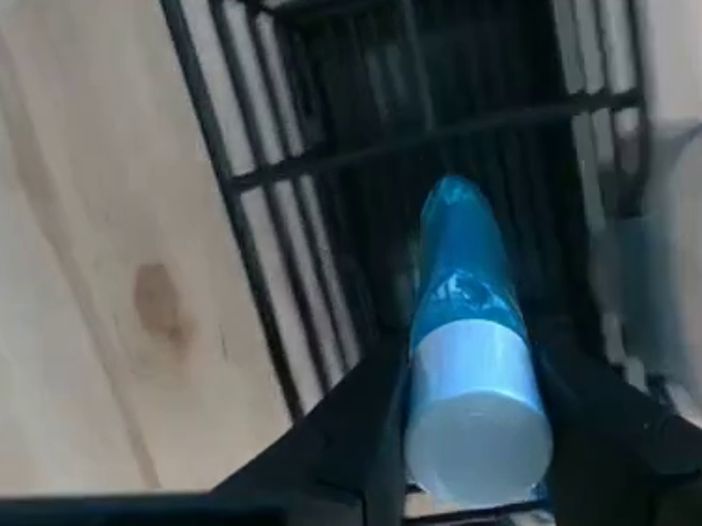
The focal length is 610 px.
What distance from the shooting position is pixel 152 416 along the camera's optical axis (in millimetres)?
238

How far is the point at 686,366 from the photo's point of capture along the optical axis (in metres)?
0.109

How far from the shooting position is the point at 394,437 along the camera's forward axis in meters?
0.076

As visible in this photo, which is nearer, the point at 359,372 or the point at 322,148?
the point at 359,372

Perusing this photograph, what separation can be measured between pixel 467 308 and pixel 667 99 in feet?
0.427

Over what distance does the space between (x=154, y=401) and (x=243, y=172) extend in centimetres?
9.6

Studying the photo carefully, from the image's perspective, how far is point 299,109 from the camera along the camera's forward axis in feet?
0.650

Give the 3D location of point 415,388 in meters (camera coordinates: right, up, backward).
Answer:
(0.009, -0.018, -0.085)

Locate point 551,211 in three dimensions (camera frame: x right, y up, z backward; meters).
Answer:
(0.064, 0.016, -0.186)

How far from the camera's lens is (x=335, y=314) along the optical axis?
216 mm

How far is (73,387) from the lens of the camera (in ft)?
0.787

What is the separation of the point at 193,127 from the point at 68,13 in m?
0.052

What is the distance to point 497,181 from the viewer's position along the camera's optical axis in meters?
0.187

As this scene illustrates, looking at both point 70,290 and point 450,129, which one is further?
point 70,290

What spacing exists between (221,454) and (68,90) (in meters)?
0.141

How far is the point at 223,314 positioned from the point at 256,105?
0.246ft

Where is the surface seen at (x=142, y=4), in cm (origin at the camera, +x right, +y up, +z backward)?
(-6.6, 8.2, -19.8)

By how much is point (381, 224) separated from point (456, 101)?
0.152ft

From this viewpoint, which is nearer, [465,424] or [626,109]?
[465,424]

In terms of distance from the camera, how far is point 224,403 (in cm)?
23.3

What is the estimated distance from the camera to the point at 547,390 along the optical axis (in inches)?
3.31

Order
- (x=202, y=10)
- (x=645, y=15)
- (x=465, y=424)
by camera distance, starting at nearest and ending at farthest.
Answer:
1. (x=465, y=424)
2. (x=645, y=15)
3. (x=202, y=10)

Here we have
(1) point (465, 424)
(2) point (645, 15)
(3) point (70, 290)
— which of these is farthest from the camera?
(3) point (70, 290)
